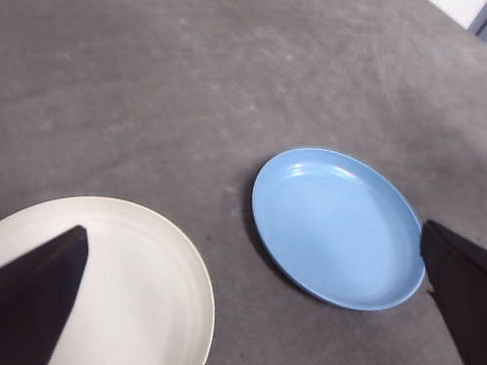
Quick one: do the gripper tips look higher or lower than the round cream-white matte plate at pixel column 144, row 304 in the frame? higher
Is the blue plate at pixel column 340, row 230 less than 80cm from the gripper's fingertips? yes
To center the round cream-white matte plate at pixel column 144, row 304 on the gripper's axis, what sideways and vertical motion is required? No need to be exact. 10cm left; 20cm down
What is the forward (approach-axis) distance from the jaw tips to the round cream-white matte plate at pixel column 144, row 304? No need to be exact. roughly 20cm
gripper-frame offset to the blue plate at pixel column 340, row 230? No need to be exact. 9cm right; 21cm down; 33cm forward
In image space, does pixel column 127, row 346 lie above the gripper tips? no
